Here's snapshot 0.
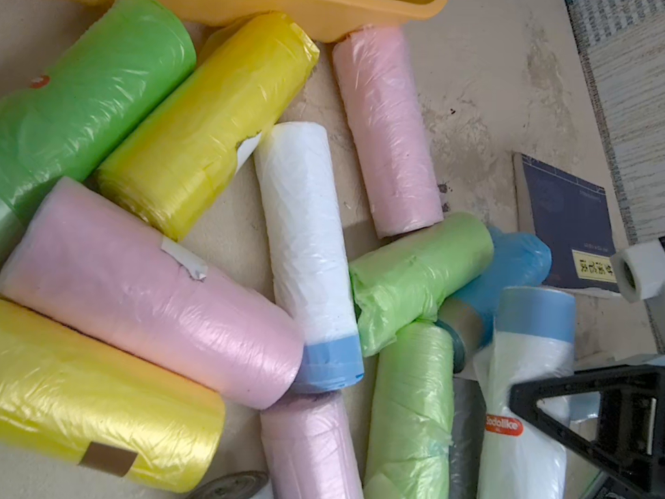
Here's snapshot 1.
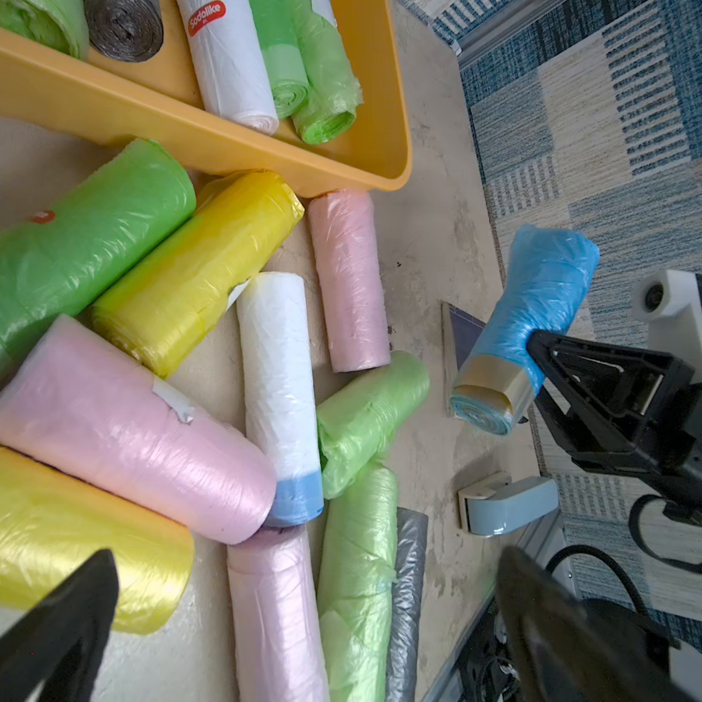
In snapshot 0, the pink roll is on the left.
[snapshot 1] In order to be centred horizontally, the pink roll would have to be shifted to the right.
